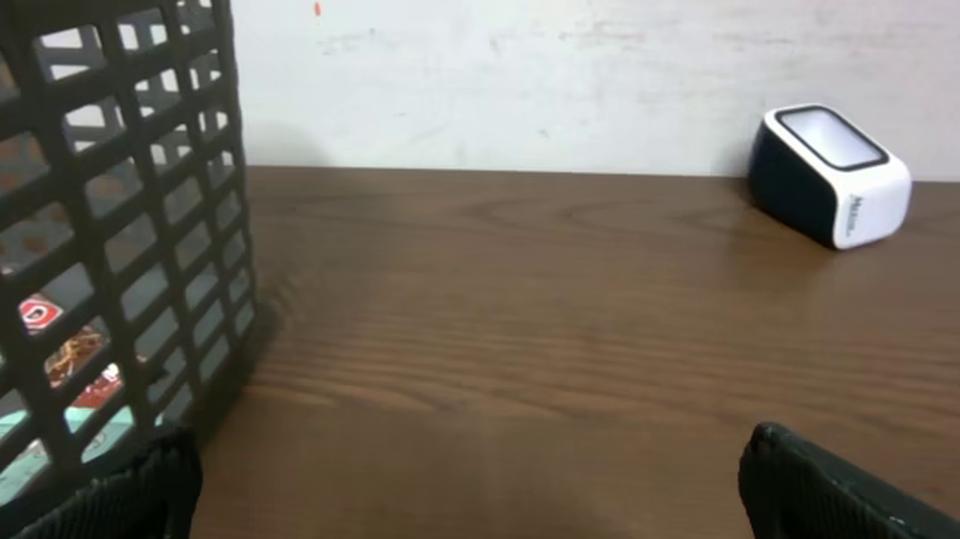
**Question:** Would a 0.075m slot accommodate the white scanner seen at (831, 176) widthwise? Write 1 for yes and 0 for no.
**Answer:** 0

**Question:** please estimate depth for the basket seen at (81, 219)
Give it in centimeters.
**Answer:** 19

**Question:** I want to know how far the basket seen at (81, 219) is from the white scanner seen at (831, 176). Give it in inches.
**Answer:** 20

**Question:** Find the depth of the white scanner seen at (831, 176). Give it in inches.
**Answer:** 18

